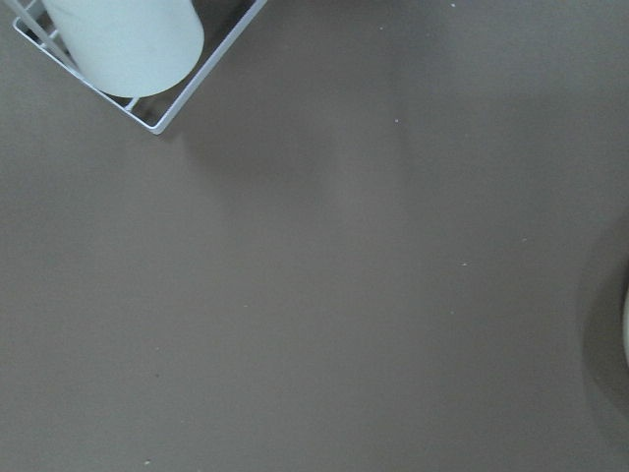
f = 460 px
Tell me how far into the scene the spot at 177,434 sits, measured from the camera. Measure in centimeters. 33.6 cm.
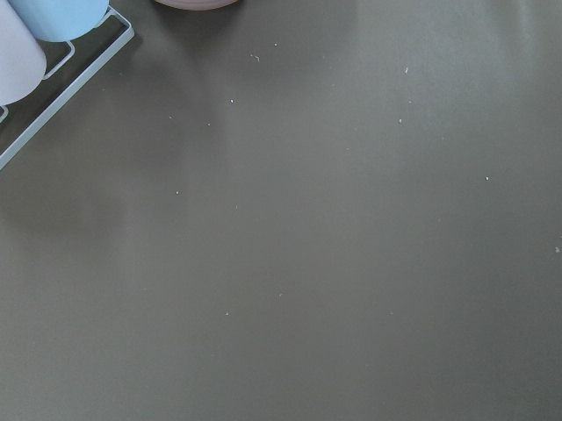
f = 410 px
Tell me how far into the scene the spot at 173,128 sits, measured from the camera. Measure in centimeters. 41.2 cm.
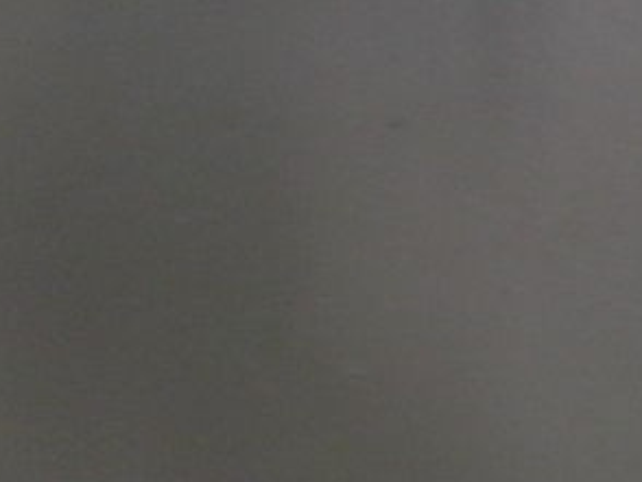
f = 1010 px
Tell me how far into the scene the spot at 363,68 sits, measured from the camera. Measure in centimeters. 38.0 cm.
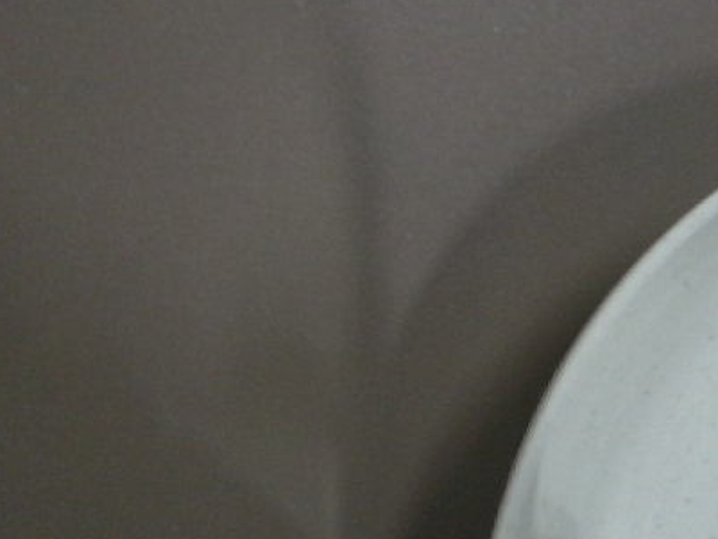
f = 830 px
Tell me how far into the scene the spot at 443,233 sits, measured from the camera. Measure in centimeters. 15.7 cm.
